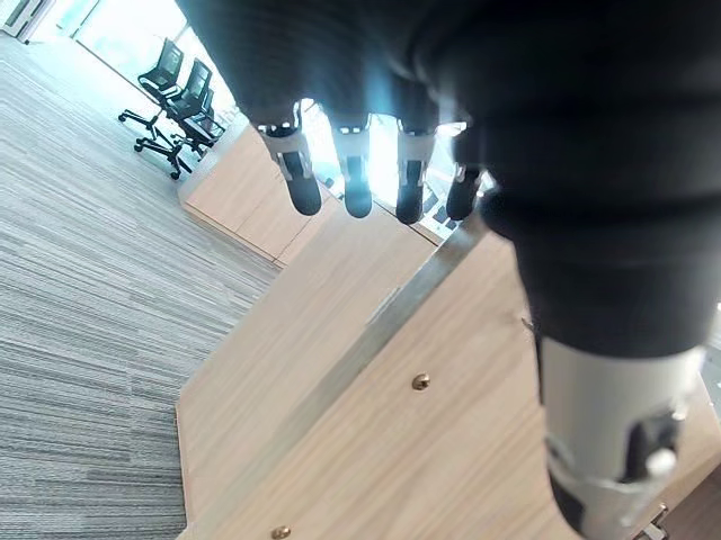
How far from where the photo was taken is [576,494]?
8.5cm

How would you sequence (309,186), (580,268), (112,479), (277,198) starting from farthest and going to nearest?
1. (277,198)
2. (112,479)
3. (309,186)
4. (580,268)

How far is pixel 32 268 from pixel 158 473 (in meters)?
0.720

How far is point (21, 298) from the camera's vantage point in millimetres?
904

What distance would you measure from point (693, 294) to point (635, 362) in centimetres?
1.5

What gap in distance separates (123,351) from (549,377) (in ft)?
3.747

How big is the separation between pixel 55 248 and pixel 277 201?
1.323 m

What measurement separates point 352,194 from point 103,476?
0.855m

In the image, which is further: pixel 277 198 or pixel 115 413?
pixel 277 198

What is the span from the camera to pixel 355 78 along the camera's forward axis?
0.075 metres

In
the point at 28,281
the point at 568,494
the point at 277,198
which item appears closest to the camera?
the point at 568,494

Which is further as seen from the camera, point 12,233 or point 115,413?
point 12,233

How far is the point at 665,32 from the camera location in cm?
4.0

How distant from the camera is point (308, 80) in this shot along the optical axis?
0.077 metres

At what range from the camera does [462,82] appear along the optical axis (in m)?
0.056

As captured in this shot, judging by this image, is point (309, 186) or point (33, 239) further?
point (33, 239)

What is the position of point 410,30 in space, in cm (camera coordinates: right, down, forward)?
(0.7, -4.2, 5.6)

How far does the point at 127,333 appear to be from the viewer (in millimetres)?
1023

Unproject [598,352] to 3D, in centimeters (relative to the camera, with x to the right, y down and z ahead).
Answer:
(4.2, 1.1, 6.5)

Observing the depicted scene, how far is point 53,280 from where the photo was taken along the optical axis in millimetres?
1018

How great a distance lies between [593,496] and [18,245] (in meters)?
1.467

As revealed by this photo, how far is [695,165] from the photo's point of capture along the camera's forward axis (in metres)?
0.047

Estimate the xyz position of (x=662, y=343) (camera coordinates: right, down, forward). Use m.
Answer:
(0.050, 0.009, 0.060)
